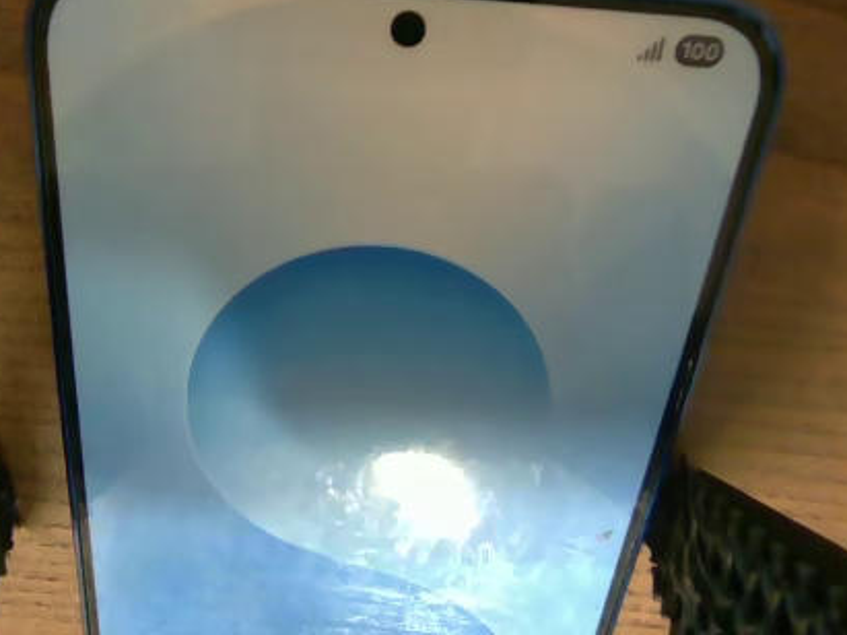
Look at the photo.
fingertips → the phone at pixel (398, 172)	5.0 centimetres
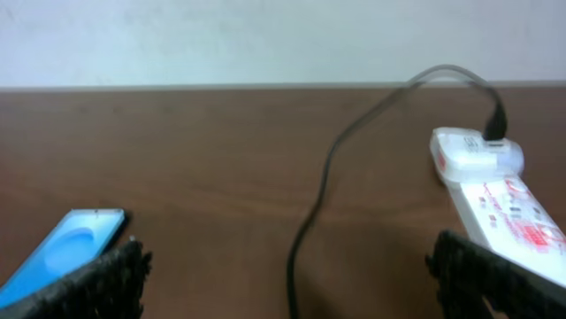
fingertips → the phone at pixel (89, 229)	28.2 centimetres
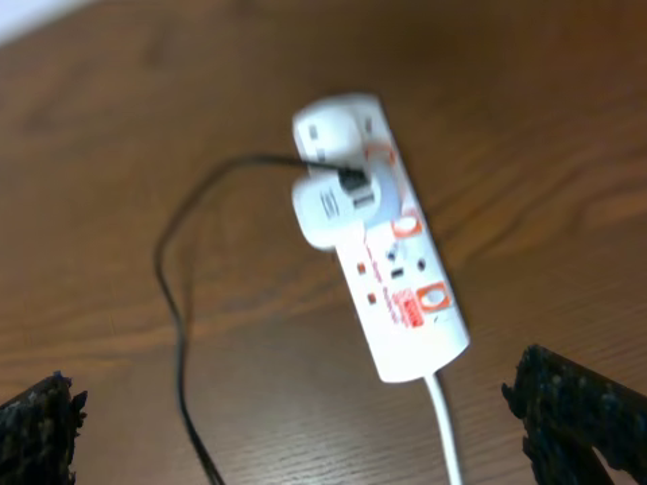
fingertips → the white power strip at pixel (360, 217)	20.2 centimetres
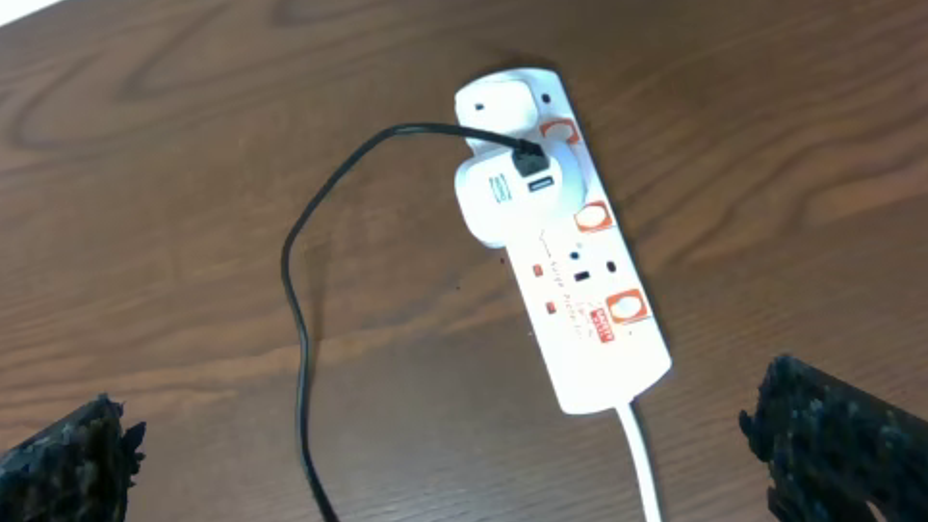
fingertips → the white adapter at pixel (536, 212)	25.1 centimetres
